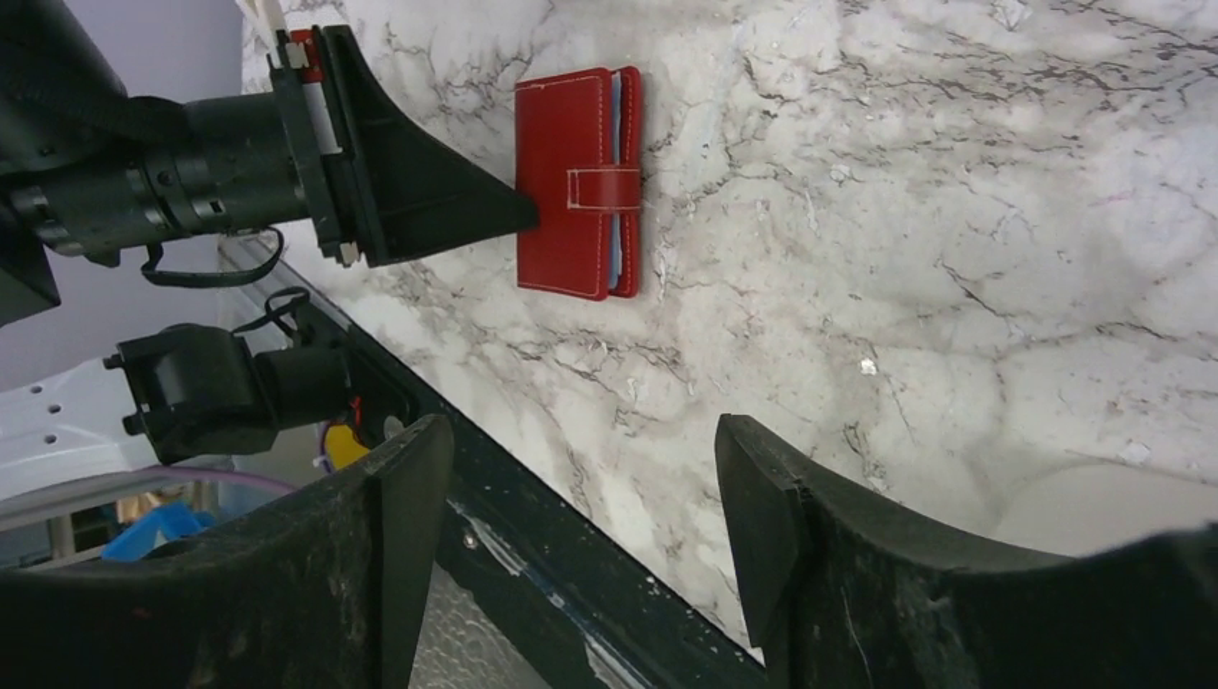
How much distance lies between the small red folding card holder near 576,108 and the blue credit card near 615,243, point to point (centimeters)? A rough figure will do. Just the number.
6

Give the true size of the small red folding card holder near 576,108 along its longest axis. Measure in centimeters. A rough figure will do. Just the number.
10

